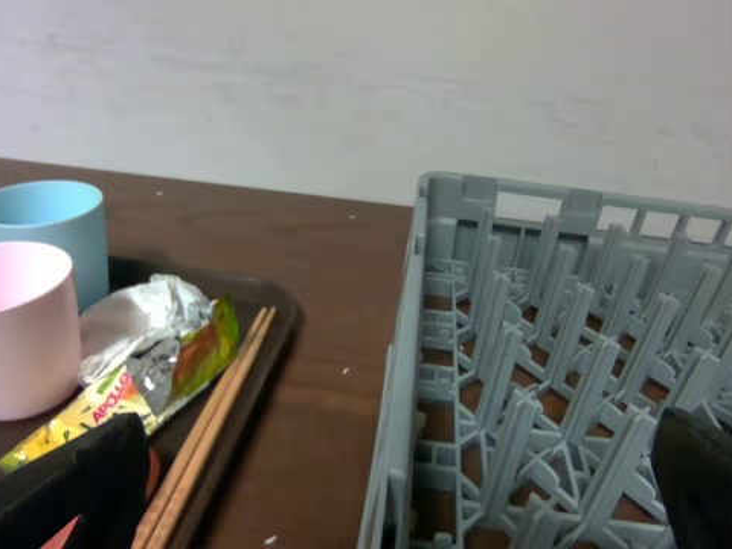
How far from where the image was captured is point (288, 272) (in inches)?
18.28

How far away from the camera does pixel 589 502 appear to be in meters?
0.243

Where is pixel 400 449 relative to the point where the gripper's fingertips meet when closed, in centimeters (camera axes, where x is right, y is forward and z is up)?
(0.5, 7.9, -2.7)

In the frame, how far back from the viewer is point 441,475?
0.266m

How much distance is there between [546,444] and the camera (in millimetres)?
285

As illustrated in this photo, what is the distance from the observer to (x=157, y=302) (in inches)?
14.24

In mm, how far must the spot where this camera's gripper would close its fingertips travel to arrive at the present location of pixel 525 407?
140

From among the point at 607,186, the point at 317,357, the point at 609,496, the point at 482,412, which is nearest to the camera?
the point at 609,496

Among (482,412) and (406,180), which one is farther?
(406,180)

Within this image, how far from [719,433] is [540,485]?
21.1cm

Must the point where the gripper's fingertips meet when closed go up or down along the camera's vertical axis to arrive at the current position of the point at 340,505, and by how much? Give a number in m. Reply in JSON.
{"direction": "down", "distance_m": 0.088}

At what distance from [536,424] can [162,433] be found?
0.264 m

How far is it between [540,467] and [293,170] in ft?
1.493

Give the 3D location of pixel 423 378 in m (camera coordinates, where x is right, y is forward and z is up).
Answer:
(0.039, 0.329, -0.070)

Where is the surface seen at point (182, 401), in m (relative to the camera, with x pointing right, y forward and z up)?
(-0.110, 0.307, -0.077)

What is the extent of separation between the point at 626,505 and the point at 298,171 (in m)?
0.486

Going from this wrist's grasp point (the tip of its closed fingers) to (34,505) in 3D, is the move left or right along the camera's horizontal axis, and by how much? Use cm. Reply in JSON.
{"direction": "left", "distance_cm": 4.7}

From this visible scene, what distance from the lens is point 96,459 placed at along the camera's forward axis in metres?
0.075

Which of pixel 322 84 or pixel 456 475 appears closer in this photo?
pixel 456 475

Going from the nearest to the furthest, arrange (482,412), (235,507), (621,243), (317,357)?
(235,507), (482,412), (317,357), (621,243)

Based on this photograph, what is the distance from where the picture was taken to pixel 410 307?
24.9 centimetres

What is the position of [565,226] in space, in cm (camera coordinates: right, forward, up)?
(17.4, 42.0, 4.2)

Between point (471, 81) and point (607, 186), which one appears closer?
point (471, 81)

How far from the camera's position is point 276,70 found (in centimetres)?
55.2

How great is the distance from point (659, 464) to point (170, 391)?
0.274 meters

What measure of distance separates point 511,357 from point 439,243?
0.678 ft

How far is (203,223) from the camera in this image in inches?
21.05
